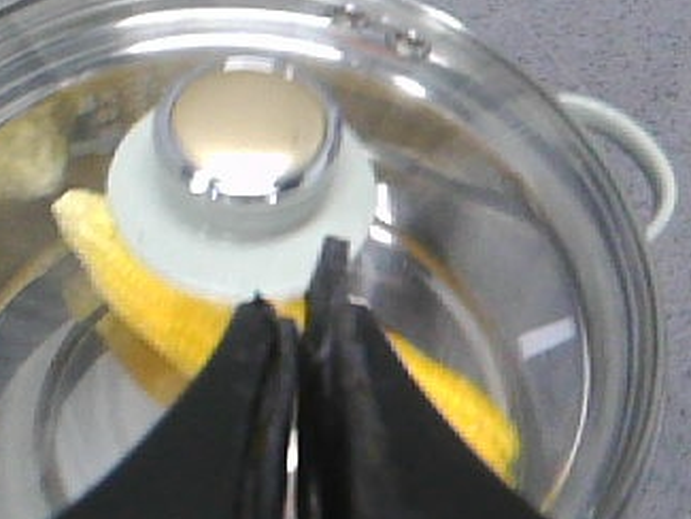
Q1. From the viewpoint of this shot, is the point at (343, 479) under 4 centimetres away?
A1. No.

Q2. Is the camera more than 70 centimetres away from the point at (507, 362)?
A2. No.

Q3. what is distance of the point at (58, 145) to the camera
Reply in plain English.
A3. It's roughly 36.1 centimetres from the lens.

Q4. Give me the range from the camera to the point at (239, 462). Reply in plain English.
A4. It's about 8.6 centimetres away.

Q5. What's the distance from my viewpoint to the point at (285, 303)? Reply in plain English.
A5. I'd estimate 25.2 centimetres.

Q6. In this picture, how far from the camera is the point at (415, 96)? Reply in plain English.
A6. I'd estimate 35.9 centimetres.

Q7. In this picture, how far from the camera is the point at (198, 430)? Reply in plain English.
A7. It's about 9.1 centimetres away.

